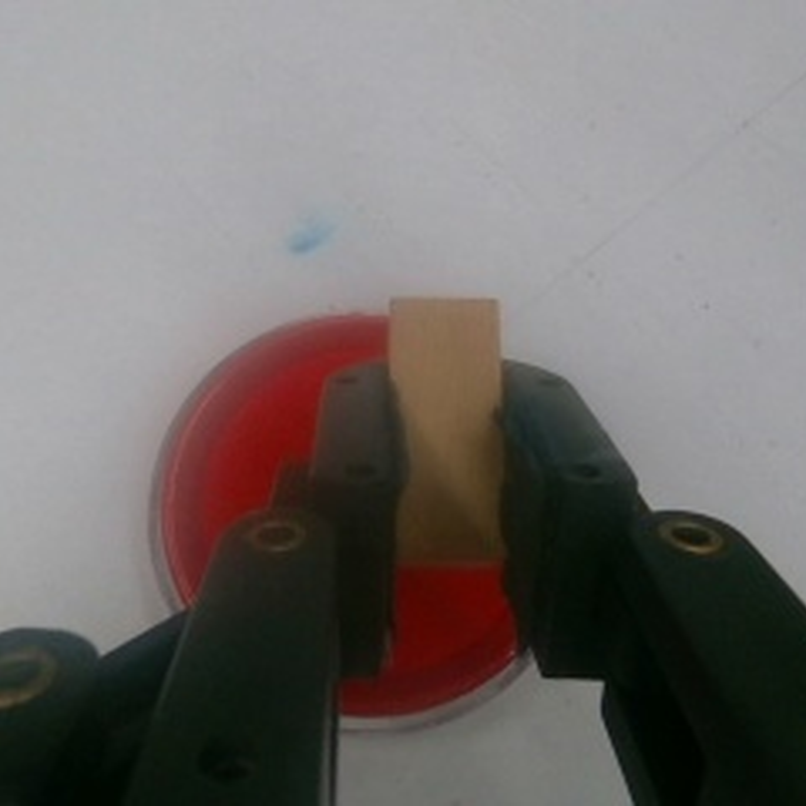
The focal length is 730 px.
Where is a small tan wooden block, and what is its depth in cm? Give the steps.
Pixel: (444, 330)
Edges: (443, 299), (450, 561)
Span in the image = sqrt((450 - 443)^2 + (561 - 299)^2) = 262 px
True span ≈ 3.5 cm
Distance = focal length * true span / span in the image = 730 * 3.5 / 262 = 9.8 cm
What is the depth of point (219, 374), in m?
0.140
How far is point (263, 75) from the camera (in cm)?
19.2
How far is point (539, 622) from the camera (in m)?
0.079
